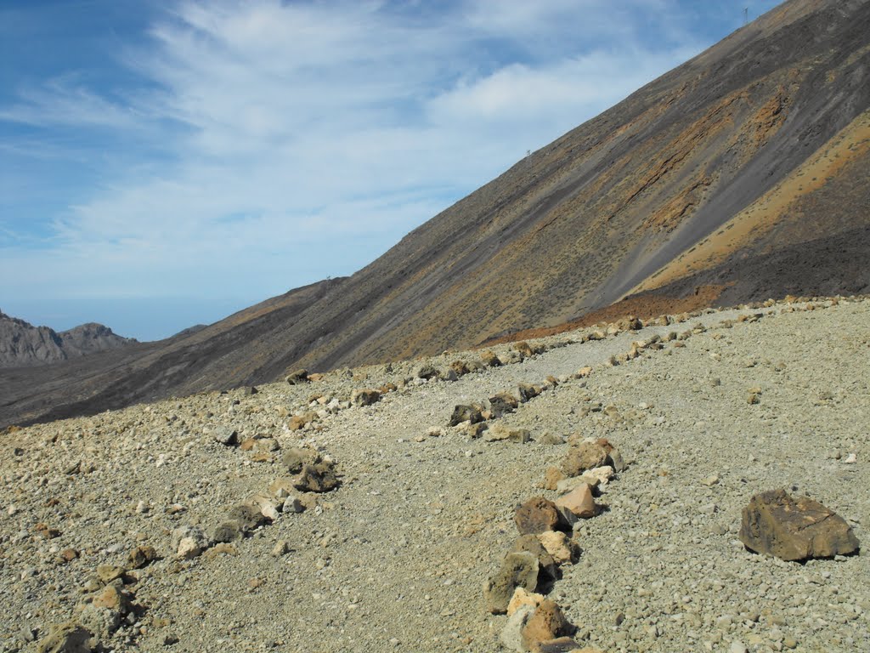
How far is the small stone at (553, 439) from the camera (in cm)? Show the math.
Opposite edges: (537, 440), (564, 440)
True size ≈ 37.2 cm
Size in the image = 564 - 537 = 27 px
Focal length ≈ 690 px
Distance = focal length · true size / size in the image = 690 · 37.2 / 27 = 950.7 cm
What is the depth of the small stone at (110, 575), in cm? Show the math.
Opposite edges: (96, 572), (125, 572)
True size ≈ 32.2 cm
Size in the image = 125 - 96 = 29 px
Distance = focal length · true size / size in the image = 690 · 32.2 / 29 = 766.1 cm
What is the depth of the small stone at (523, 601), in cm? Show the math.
Opposite edges: (509, 601), (543, 601)
True size ≈ 28.7 cm
Size in the image = 543 - 509 = 34 px
Distance = focal length · true size / size in the image = 690 · 28.7 / 34 = 582.4 cm
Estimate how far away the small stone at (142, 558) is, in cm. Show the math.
Opposite edges: (127, 557), (156, 557)
True size ≈ 34.0 cm
Size in the image = 156 - 127 = 29 px
Distance = focal length · true size / size in the image = 690 · 34.0 / 29 = 809.0 cm
